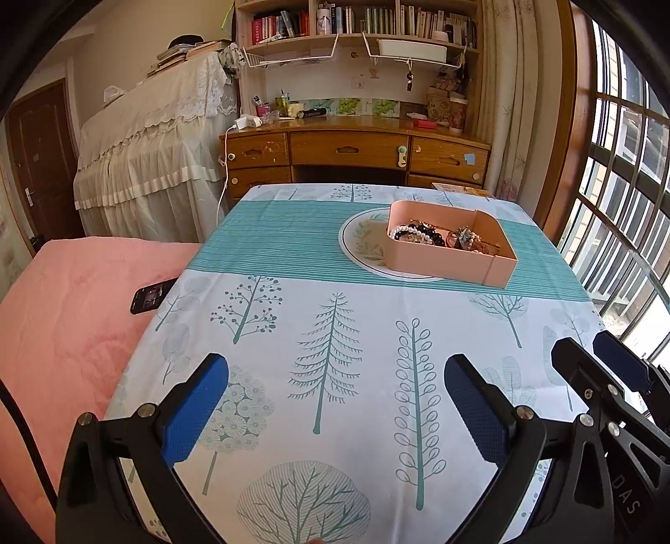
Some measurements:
Input: Tell me the distance from the viewpoint to the spot at 297,419.
Output: approx. 194 mm
Input: How far apart are the spot at 352,254 and the spot at 352,463 in real space, point to point?
Output: approx. 266 mm
Input: So how far away from us is the spot at 215,361 in this picture?
Output: approx. 100 mm
Input: Is the spot at 498,107 further away from the camera than the spot at 333,428? (yes/no)
Output: yes
Input: Find how much deeper the spot at 352,254 is than the spot at 413,479 in this image.
Output: approx. 209 mm
